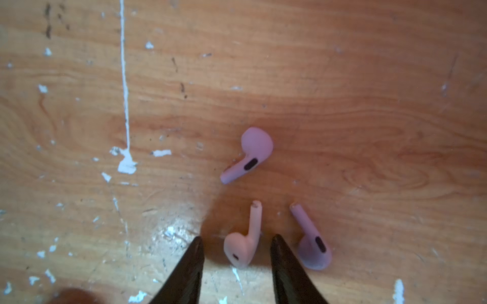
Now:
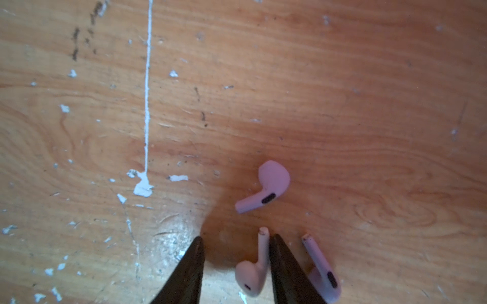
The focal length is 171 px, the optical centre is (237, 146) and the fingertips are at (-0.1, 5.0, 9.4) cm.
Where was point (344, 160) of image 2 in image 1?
[329, 124]
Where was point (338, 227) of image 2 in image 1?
[327, 194]
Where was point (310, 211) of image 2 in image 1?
[297, 179]
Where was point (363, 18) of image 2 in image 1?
out of view
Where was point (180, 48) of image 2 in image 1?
[154, 18]
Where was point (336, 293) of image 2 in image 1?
[326, 259]
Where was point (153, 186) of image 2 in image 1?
[137, 162]
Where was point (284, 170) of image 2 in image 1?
[266, 135]
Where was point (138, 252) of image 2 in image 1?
[126, 230]
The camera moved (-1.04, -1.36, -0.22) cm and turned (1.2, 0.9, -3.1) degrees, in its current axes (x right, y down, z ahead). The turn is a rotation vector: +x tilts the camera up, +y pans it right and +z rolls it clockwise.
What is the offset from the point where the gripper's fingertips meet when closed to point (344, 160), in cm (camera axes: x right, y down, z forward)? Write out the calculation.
Match in image 1: (329, 124)
Lens distortion: small
With the camera's turn undone = (329, 124) rotated by (-1.2, -0.9, 3.1) degrees = (326, 133)
Parallax in y = 133 − 160 = -27 px
Pixels from centre = 133 − 146 = -13 px
Depth = (focal length × move down − pixels from centre × move ahead) ÷ parallax = (171 × (-1.36) − (-13) × (-0.22)) ÷ (-27) = (-232.56 − 2.86) ÷ (-27) = -235.42 ÷ (-27) = 8.7 cm
Right of the camera = (x − centre x) × depth ÷ focal length = (344 − 237) × 8.7 ÷ 171 = 5.4 cm
Down from the camera = (y − centre y) × depth ÷ focal length = (160 − 146) × 8.7 ÷ 171 = 0.7 cm
Offset = (right, down, depth) − fingertips = (5.4, 0.7, 8.7) − (-0.1, 5.0, 9.4) = (5.5, -4.3, -0.7) cm
Is that point where the fingertips would close? no
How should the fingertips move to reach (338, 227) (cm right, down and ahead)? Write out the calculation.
Match in image 1: (327, 194)
Lens distortion: small, but non-square pixels can throw off triangulation
Depth ≈ 9.7 cm
Right of the camera ≈ 5.7 cm
Down from the camera ≈ 4.3 cm
Offset = (right, down, depth) − fingertips = (5.7, 4.3, 9.7) − (-0.1, 5.0, 9.4) = (5.8, -0.7, 0.3) cm
Is that point where the fingertips would close? no
